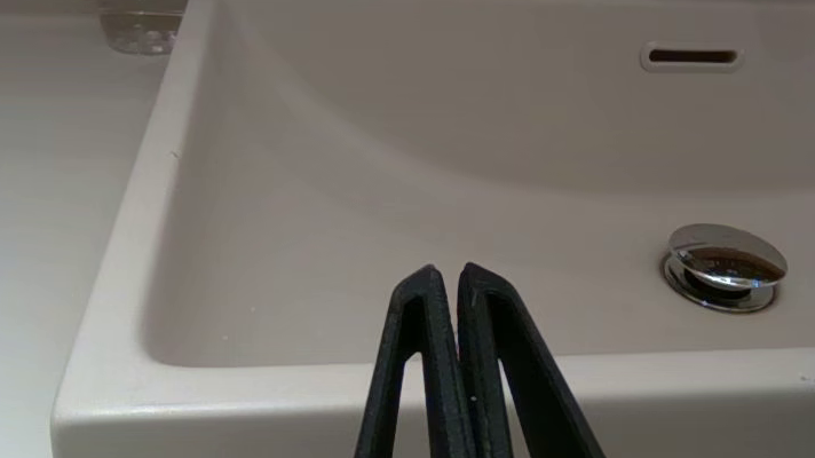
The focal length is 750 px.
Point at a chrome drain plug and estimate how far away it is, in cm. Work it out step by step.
Location: (725, 266)
Endpoints: (667, 246), (778, 290)
Apparent size = √((778 − 667)² + (290 − 246)²) = 119 px
Real size ≈ 6.5 cm
Distance from the camera = focal length × real size ÷ apparent size = 750 × 6.5 ÷ 119 = 41.0 cm
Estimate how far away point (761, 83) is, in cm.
46.7
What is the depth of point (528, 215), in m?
0.460
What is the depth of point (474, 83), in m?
0.448
